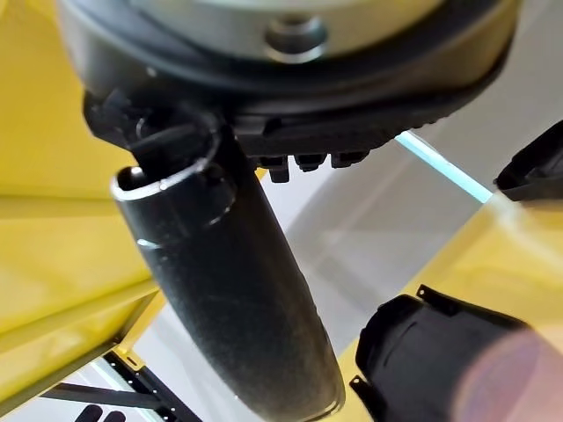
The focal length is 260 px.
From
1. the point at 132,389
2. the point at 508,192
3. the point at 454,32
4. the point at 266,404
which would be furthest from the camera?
the point at 132,389

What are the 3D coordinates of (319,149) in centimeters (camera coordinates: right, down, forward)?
(1.0, -1.9, 7.1)

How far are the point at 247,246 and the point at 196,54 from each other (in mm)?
37

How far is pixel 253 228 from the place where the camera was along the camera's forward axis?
0.06 metres

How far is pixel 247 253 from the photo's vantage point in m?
0.06

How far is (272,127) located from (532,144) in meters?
0.49

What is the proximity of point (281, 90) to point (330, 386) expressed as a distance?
0.08m

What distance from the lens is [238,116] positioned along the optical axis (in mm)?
56

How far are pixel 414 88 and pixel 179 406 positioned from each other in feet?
2.42

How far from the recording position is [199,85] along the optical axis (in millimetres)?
51

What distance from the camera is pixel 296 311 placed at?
64mm

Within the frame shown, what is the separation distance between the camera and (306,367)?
68 millimetres

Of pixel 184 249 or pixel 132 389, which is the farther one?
pixel 132 389

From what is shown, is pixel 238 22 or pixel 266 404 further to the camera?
pixel 266 404

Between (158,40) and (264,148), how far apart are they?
3.0cm

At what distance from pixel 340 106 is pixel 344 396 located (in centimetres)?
8.2

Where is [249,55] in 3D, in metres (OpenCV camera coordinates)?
(-0.006, -0.030, 0.049)

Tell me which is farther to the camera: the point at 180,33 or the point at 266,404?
the point at 266,404

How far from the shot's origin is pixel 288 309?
0.06m

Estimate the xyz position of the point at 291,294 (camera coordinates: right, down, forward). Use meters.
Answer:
(0.003, 0.018, 0.063)

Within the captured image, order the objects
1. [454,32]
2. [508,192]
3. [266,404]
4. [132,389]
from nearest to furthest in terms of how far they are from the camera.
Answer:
1. [454,32]
2. [266,404]
3. [508,192]
4. [132,389]

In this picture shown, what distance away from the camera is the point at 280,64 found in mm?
50

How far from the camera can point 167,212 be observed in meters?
0.05
